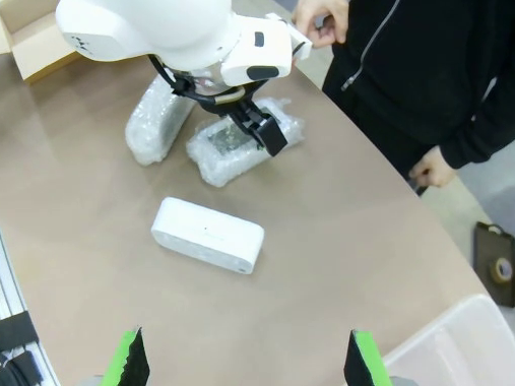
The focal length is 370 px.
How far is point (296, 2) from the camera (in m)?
2.09
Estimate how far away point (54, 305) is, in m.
0.47
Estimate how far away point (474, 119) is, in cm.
53.6
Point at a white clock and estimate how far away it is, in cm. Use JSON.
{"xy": [208, 235], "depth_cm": 43.4}
